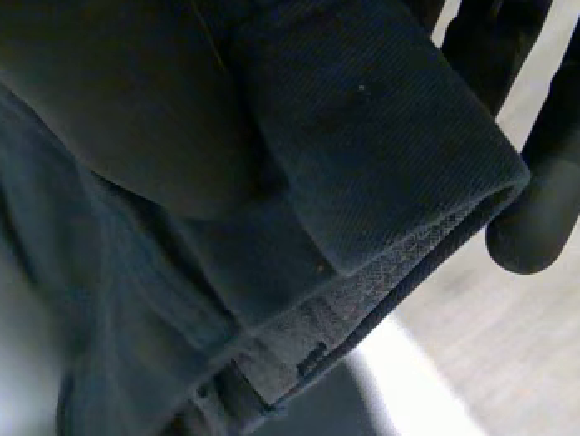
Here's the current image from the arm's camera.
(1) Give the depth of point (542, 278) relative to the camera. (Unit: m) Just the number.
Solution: 0.518
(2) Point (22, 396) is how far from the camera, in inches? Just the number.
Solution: 10.4
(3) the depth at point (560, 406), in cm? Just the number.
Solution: 50.8
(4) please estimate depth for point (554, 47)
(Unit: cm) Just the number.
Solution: 52.1
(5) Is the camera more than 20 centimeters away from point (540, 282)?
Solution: yep
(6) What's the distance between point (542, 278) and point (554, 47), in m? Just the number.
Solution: 0.186
